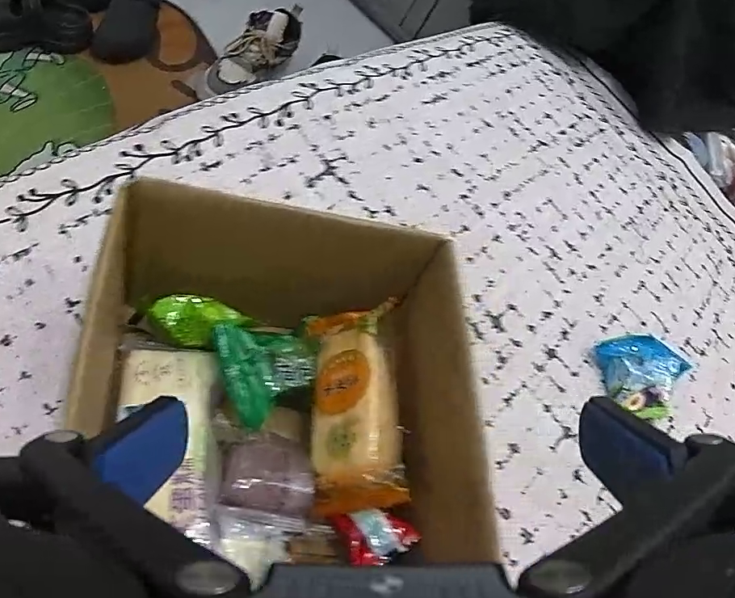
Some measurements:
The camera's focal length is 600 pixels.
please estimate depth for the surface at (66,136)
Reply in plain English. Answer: In this image, the depth of the surface at (66,136) is roughly 856mm.
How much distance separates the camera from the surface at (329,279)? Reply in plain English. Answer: The distance from the camera to the surface at (329,279) is 289mm.
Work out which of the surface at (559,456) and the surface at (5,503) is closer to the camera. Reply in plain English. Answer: In the comparison between the surface at (559,456) and the surface at (5,503), the closer to the camera is the surface at (5,503).
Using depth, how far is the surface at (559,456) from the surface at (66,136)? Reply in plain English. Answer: A straight line from the surface at (559,456) to the surface at (66,136) would be 862mm long.
